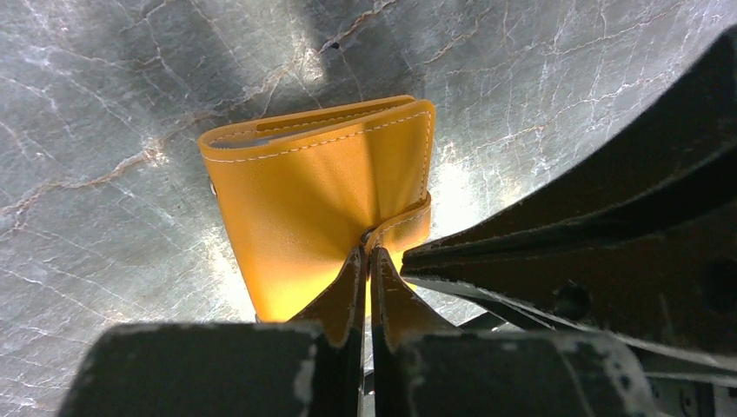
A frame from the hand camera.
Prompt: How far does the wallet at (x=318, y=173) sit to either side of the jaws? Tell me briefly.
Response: Just about 15 mm to the left.

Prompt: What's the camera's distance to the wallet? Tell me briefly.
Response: Estimated at 118 mm.

